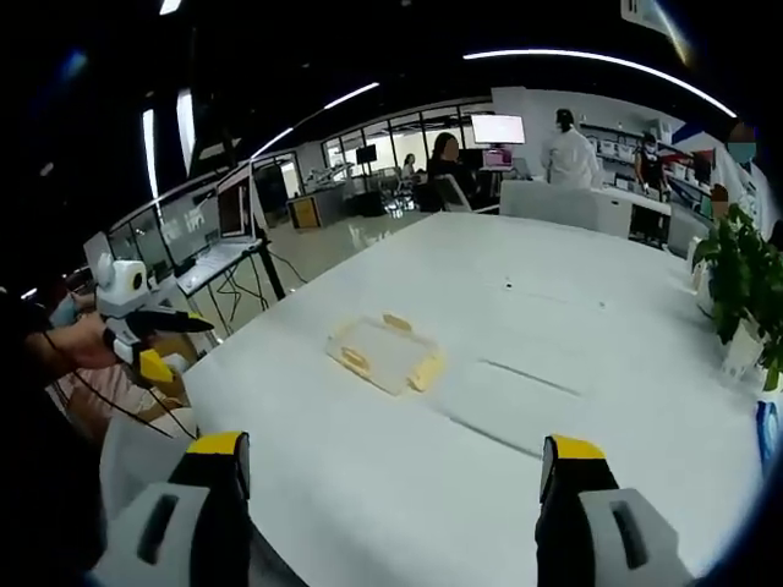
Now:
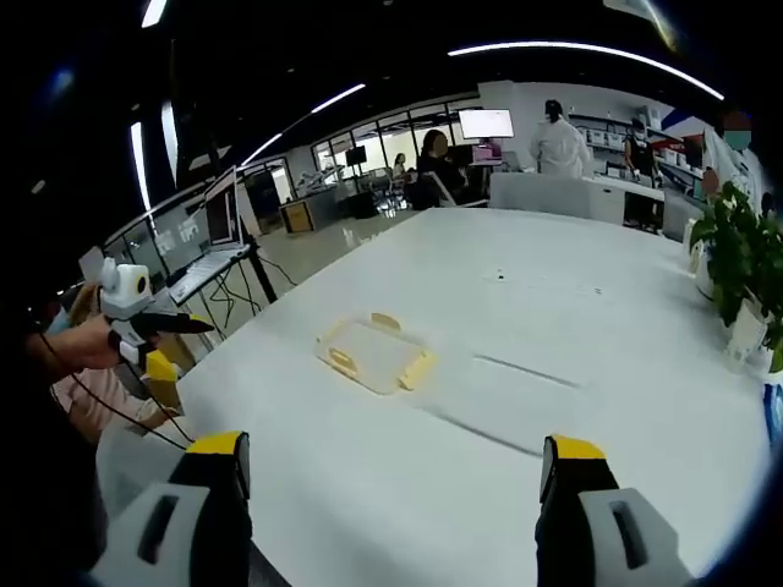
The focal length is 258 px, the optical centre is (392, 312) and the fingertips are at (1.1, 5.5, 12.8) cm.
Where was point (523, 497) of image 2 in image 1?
[524, 498]
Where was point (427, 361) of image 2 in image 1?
[437, 364]
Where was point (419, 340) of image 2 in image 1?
[429, 343]
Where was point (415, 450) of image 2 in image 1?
[424, 449]
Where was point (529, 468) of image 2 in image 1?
[531, 470]
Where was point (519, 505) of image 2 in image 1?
[521, 504]
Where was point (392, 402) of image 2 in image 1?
[401, 403]
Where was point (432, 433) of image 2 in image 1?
[441, 433]
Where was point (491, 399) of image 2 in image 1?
[497, 402]
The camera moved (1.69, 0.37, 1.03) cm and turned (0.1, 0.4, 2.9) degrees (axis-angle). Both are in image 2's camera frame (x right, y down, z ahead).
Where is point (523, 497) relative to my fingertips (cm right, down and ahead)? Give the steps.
Same point in image 1: (524, 498)
Lens distortion: too large to triangulate
Depth by eye ≈ 17.1 cm
Right of the camera ≈ 12.1 cm
Down from the camera ≈ 17.2 cm
From the fingertips = (right, down, depth) - fingertips = (12.1, 17.2, 17.1) - (1.1, 5.5, 12.8) = (11.0, 11.7, 4.3) cm
Is that point where the fingertips would close? no
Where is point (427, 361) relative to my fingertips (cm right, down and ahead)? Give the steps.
Same point in image 1: (437, 364)
Lens distortion: small
Corrected for the turn = (437, 364) rotated by (-0.1, -0.4, -2.9) degrees = (438, 362)
Shift in x = 438 - 427 = 11 px
Pixels from centre = 438 - 392 = 46 px
Depth = (focal length × move right - pixels from centre × move ahead) / shift = (258 × 1.69 - 46 × 1.03) / 11 = (436.02 - 47.38) / 11 = 388.64 / 11 = 35.3 cm
Right of the camera ≈ 4.8 cm
Down from the camera ≈ 6.9 cm
From the fingertips = (right, down, depth) - fingertips = (4.8, 6.9, 35.3) - (1.1, 5.5, 12.8) = (3.7, 1.4, 22.5) cm
Is that point where the fingertips would close? no
